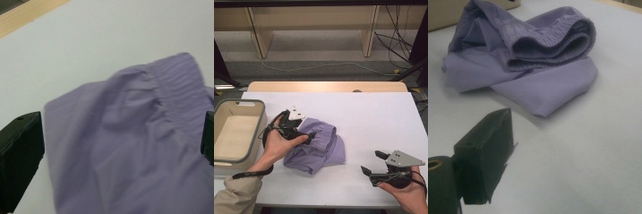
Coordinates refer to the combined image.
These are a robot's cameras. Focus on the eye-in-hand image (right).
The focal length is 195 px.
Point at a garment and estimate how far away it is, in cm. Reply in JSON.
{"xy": [525, 54], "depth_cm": 23.3}
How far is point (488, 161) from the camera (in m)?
0.071
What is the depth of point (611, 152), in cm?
18.5
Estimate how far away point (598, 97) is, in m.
0.238
